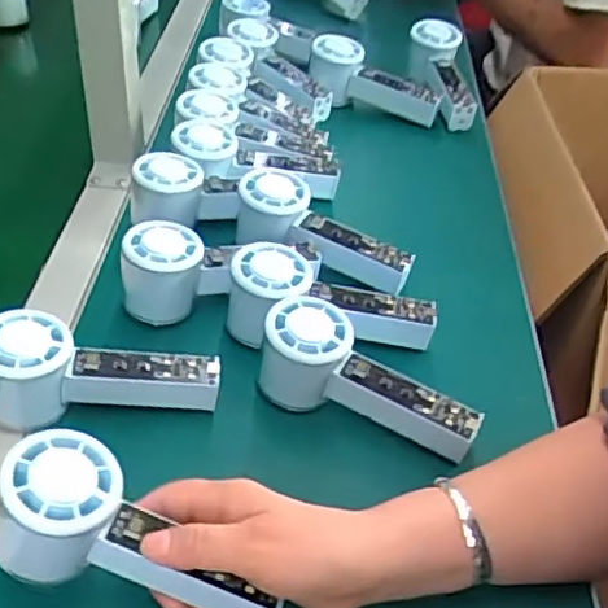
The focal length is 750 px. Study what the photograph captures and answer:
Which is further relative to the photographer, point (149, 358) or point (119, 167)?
point (119, 167)

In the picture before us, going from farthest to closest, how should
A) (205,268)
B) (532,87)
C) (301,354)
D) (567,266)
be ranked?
(567,266)
(532,87)
(205,268)
(301,354)

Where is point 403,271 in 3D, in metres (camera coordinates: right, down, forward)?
(0.080, -0.026, 0.605)

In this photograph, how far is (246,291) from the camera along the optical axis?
53.0cm

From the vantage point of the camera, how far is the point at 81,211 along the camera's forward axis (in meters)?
0.67

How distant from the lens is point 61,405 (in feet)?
1.60

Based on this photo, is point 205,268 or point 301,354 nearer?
point 301,354

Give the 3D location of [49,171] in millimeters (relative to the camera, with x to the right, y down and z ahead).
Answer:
(-247, -128, 725)

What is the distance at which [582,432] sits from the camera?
44.3 cm

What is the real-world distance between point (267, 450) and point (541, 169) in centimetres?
60.2

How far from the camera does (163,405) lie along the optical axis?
496mm

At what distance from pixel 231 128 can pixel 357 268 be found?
19.9 centimetres

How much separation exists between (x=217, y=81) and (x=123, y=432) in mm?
410

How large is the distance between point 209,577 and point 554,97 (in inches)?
28.61

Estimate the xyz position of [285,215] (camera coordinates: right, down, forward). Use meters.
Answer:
(-0.015, -0.072, 0.613)

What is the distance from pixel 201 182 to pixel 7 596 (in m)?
0.37

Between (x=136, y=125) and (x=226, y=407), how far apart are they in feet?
1.16

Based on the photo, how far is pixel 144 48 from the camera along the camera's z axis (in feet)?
3.60

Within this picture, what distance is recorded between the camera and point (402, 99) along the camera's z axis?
857 millimetres

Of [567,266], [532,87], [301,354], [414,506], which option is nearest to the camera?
[414,506]

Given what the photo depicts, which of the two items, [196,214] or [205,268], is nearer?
[205,268]

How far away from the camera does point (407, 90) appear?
0.86m

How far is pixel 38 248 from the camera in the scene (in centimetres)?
75.5
